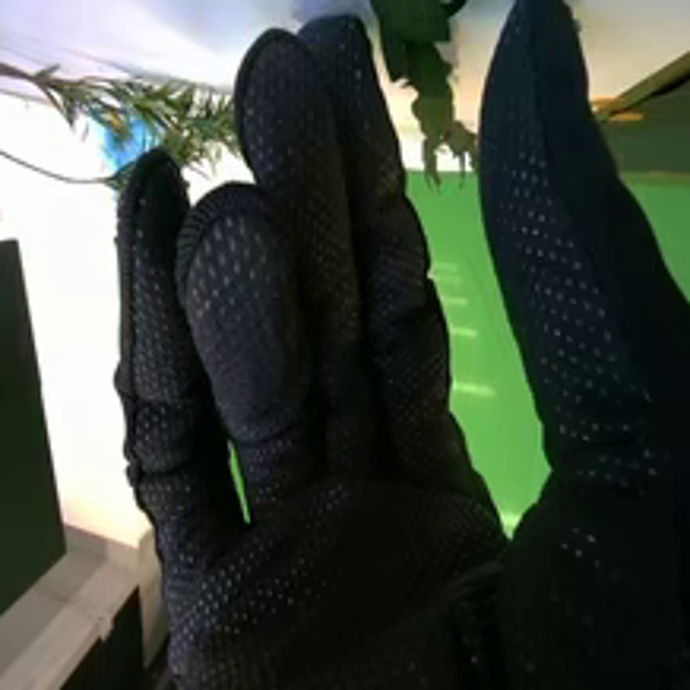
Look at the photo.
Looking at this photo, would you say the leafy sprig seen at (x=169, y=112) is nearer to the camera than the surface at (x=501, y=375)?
Yes.
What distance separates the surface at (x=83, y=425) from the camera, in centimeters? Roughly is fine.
Around 250 centimeters.
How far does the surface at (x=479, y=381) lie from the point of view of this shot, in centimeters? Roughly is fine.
Around 82 centimeters.
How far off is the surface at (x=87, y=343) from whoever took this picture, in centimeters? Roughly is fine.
Around 243 centimeters.
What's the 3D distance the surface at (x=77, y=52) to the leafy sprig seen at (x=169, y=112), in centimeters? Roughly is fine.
Around 3 centimeters.
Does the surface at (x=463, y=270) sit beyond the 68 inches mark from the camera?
No.
